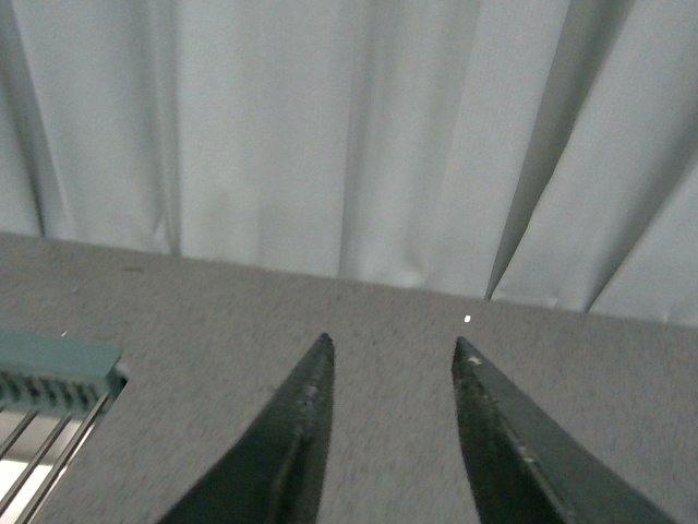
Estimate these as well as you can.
Tell me which of the spot at pixel (88, 60) and the spot at pixel (356, 457) is more distant from the lens. Use a full sentence.

Measured from the camera, the farther of the spot at pixel (88, 60) and the spot at pixel (356, 457) is the spot at pixel (88, 60).

is the spot at pixel (529, 293) nearer to camera compared to the spot at pixel (374, 139)
Answer yes or no.

No

distance from the spot at pixel (88, 60) to the spot at pixel (529, 293) in cm? Use a full sentence.

As the crow flies, the spot at pixel (88, 60) to the spot at pixel (529, 293) is 56 centimetres.

Tell me how much more distant the spot at pixel (291, 246) is than the spot at pixel (422, 141). Report lengths in cm. Use a full sentence.

The depth gap between the spot at pixel (422, 141) and the farther spot at pixel (291, 246) is 8 centimetres.

